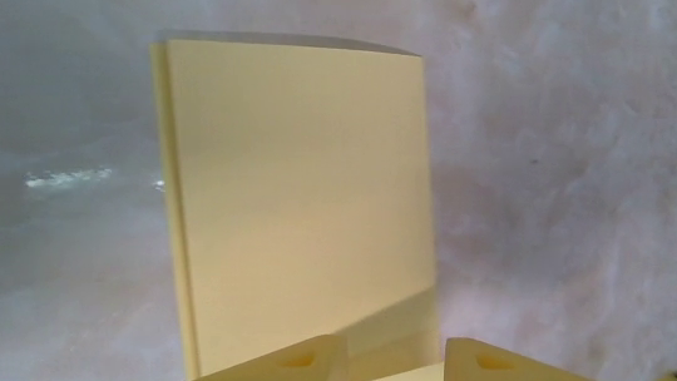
I need to move sideways to line up with the paper at (301, 202), and the move is 3.0 centimeters to the left.
The paper at (301, 202) appears at a camera distance of 15.4 centimeters.
